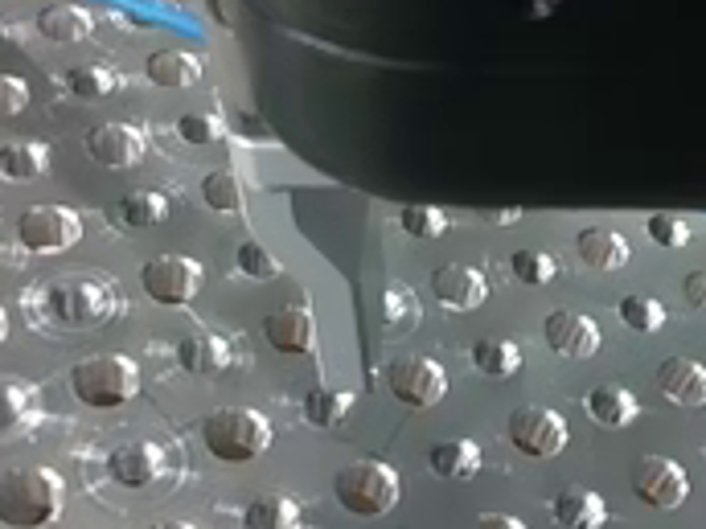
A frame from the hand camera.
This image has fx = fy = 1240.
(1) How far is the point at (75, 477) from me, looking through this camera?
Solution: approximately 174 mm
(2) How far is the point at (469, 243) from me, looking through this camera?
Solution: approximately 208 mm
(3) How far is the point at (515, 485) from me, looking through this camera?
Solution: approximately 182 mm
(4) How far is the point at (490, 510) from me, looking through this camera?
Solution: approximately 179 mm
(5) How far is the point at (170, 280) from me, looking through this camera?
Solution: approximately 197 mm
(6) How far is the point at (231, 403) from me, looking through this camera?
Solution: approximately 184 mm
